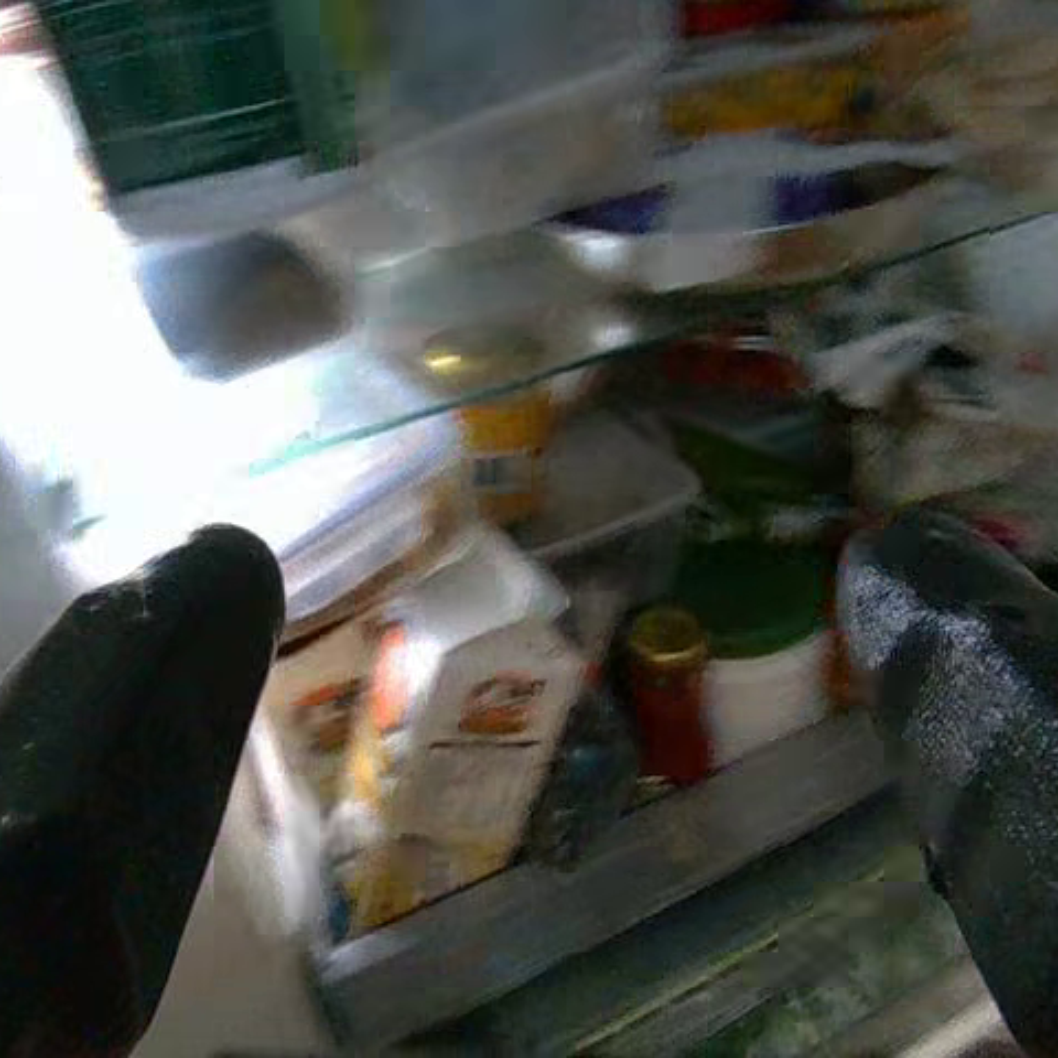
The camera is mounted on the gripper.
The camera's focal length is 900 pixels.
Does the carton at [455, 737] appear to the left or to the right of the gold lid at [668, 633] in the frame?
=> Left
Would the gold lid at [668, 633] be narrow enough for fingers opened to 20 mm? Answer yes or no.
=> No
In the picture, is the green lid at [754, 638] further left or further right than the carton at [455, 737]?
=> Right
